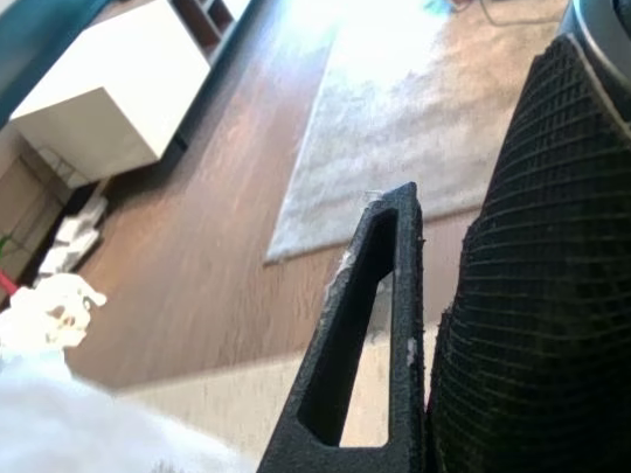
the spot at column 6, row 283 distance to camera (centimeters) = 246
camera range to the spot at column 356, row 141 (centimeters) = 234
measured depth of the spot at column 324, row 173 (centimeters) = 229
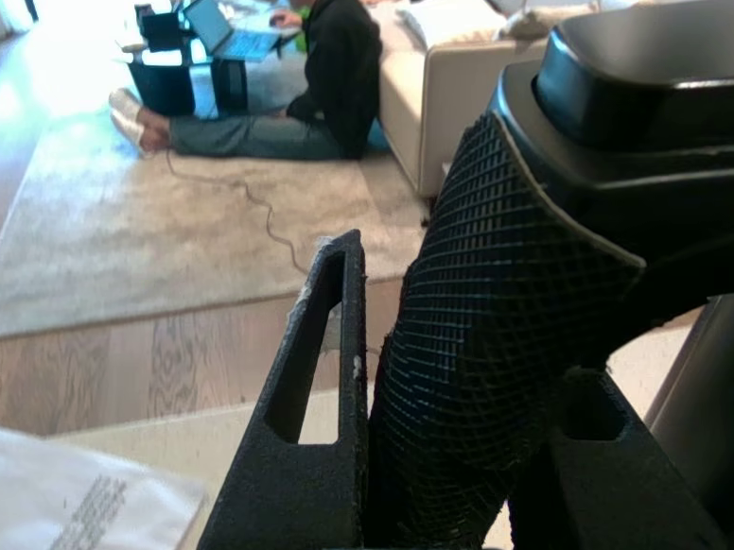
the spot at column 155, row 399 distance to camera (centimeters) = 170
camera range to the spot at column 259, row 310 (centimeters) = 199
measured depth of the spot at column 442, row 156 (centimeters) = 206
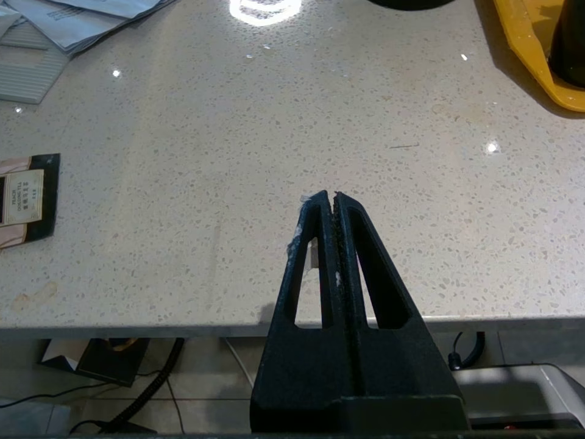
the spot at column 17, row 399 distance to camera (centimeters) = 86
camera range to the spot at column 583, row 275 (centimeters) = 27
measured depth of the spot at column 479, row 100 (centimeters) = 36
